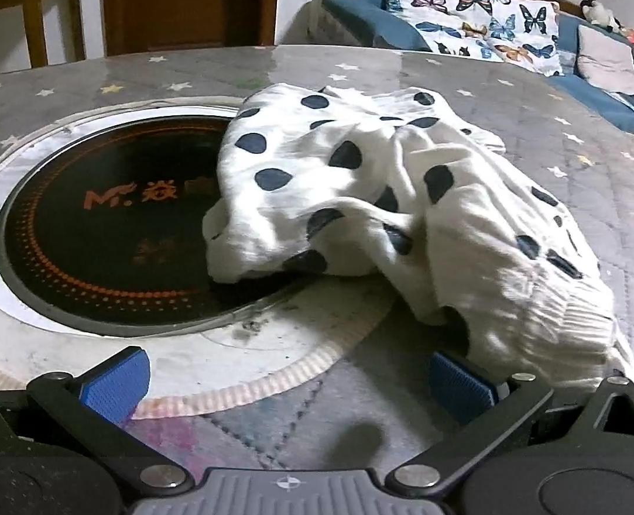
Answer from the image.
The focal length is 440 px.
how far is the point at (31, 172) from the point at (477, 424) in real life
Use cm. Round it. Don't use digits. -> Thirty-three centimetres
Please give distance of the point at (524, 163) from the point at (461, 10). Use cm. Round it. Don't use digits. -> One hundred ninety-nine centimetres
Tell me the distance from the viewpoint to the point at (628, 231). Use cm. Round it. Don't use digits. -> Twenty-nine centimetres
Check if the point at (524, 163) is closer to camera than the point at (336, 415). -> No
